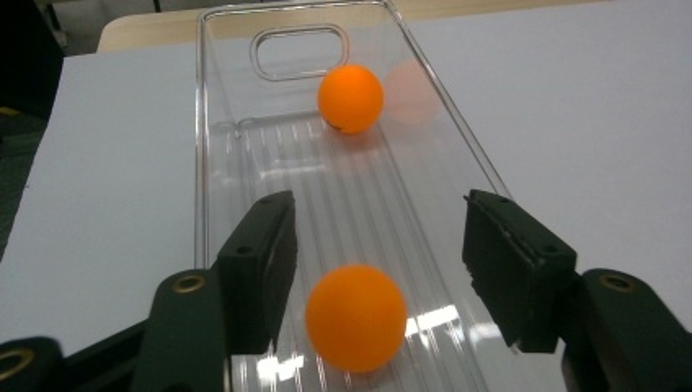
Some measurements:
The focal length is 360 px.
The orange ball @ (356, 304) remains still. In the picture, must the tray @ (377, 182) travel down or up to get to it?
Down
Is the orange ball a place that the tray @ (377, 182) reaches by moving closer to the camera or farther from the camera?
Closer
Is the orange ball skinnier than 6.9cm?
Yep
